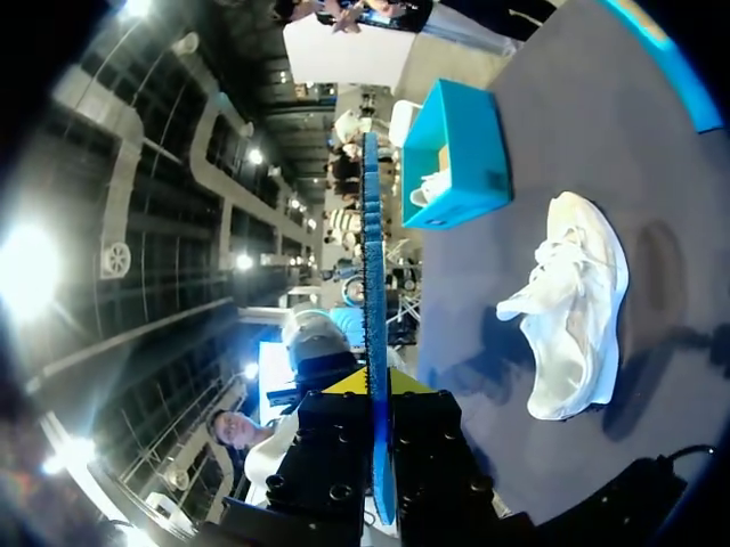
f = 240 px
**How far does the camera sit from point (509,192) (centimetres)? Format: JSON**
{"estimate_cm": 41.3}

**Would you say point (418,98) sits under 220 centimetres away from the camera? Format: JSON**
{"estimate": false}

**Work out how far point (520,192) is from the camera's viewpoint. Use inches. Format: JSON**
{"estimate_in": 15.1}

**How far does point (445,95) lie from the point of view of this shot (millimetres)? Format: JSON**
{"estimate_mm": 388}

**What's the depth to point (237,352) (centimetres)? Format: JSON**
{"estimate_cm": 617.6}

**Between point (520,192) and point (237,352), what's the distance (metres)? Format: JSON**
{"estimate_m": 7.804}

